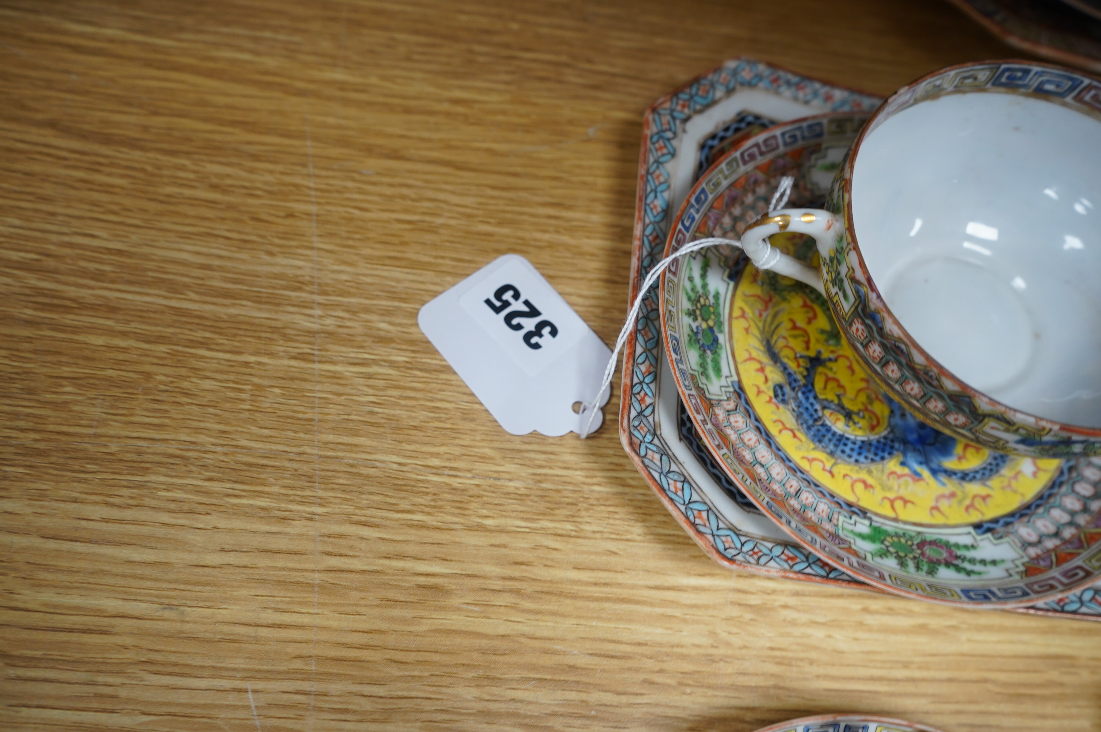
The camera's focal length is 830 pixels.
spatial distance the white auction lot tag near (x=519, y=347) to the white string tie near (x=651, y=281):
0.037 metres.
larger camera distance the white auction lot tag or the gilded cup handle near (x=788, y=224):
The white auction lot tag.
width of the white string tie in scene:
0.002 metres.
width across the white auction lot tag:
0.032 metres.
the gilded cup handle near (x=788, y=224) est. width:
0.020 metres.
